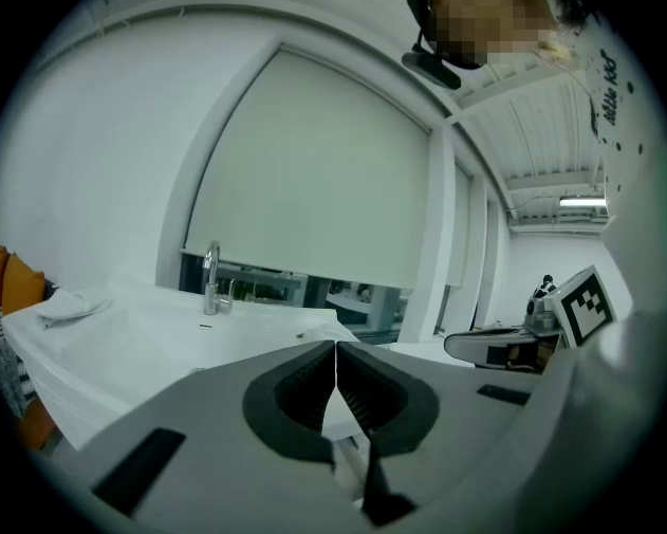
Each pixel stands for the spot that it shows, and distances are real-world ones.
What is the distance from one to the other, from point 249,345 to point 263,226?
21.65 inches

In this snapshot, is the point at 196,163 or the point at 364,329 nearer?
the point at 196,163

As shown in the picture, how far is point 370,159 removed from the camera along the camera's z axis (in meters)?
0.940

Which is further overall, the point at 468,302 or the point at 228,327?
the point at 468,302

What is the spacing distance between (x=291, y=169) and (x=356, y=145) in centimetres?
49.0

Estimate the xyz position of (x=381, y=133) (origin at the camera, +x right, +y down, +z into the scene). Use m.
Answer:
(0.358, -0.994, 0.952)

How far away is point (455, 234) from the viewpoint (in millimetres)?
1548

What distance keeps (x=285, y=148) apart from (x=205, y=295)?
0.806 m

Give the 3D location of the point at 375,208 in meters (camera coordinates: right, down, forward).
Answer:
(0.282, -0.387, 1.003)

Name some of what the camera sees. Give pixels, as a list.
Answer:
- sink [132, 334]

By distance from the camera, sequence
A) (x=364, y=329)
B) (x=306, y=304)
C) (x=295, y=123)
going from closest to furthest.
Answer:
1. (x=295, y=123)
2. (x=306, y=304)
3. (x=364, y=329)

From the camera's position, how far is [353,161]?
89.1 cm

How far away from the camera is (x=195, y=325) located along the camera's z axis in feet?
1.327

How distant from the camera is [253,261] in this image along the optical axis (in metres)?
0.743

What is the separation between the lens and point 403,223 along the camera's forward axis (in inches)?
44.22

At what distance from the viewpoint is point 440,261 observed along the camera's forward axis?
3.722 ft

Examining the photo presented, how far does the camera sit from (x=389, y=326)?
1615 mm

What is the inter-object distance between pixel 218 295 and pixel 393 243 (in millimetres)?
1077
